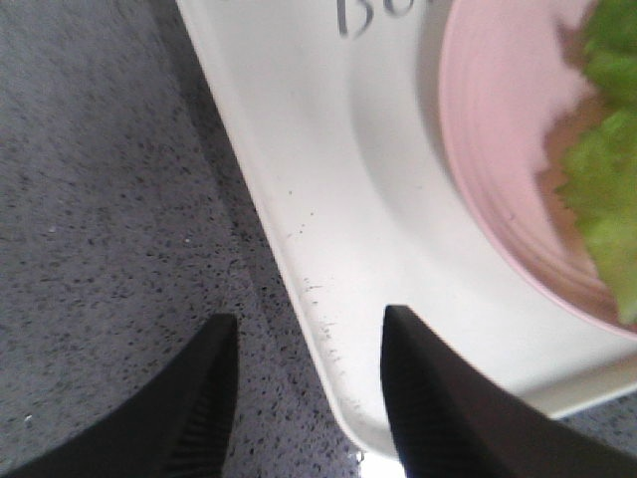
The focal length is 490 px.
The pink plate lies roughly 0.15m from the fingertips.
